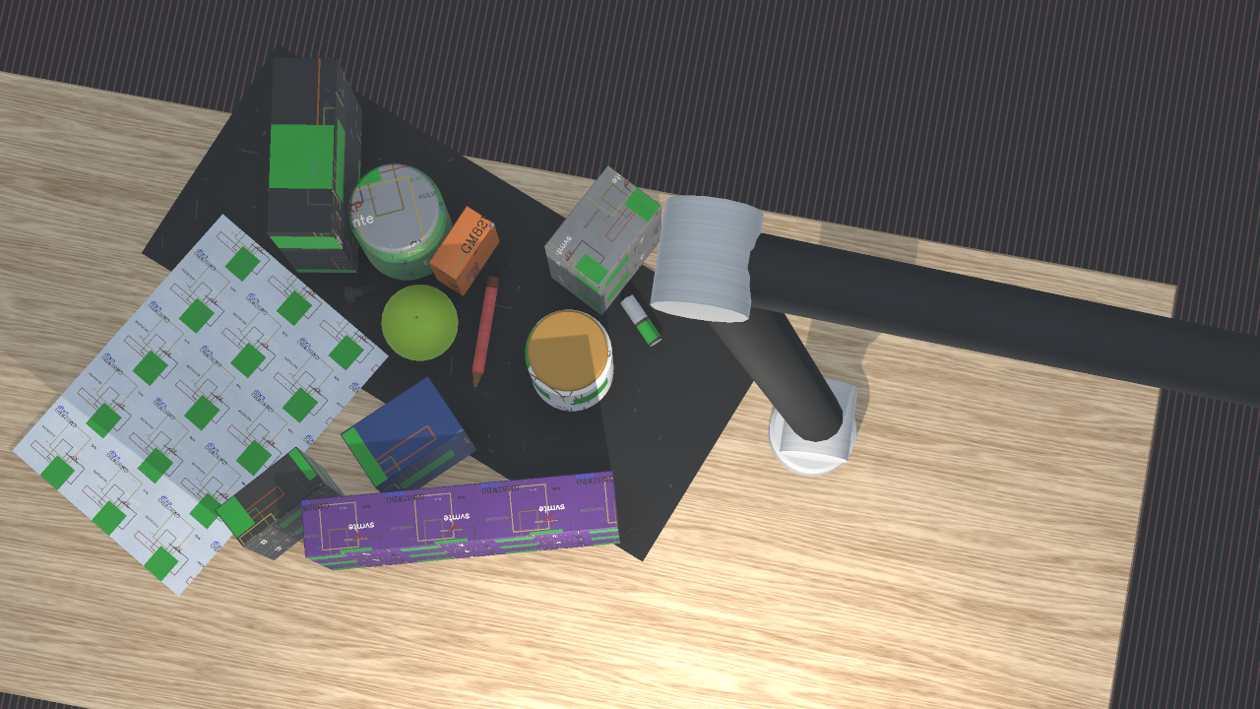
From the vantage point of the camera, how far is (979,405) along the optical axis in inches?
94.99

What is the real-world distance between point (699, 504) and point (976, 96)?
1.05 metres

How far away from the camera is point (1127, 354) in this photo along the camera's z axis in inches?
64.90

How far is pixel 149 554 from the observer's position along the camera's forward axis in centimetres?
239.6

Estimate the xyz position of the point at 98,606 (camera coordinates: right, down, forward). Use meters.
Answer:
(-0.495, 0.234, 2.392)

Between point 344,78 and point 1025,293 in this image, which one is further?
point 344,78

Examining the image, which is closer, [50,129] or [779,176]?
[50,129]

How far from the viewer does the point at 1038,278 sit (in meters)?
2.43

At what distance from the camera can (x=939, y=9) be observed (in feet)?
10.77

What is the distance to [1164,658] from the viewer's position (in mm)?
3164

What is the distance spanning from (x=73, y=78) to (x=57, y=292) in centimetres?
90.8

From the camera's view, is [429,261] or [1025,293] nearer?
[1025,293]

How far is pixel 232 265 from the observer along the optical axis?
243.4cm

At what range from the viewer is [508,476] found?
7.888ft

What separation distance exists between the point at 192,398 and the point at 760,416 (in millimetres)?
534

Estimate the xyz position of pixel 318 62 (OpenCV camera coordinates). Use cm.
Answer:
(-27.4, -25.6, 225.5)

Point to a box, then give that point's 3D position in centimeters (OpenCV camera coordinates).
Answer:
(409, 439), at (-19.2, 7.4, 223.4)

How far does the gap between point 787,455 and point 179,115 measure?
2.204ft
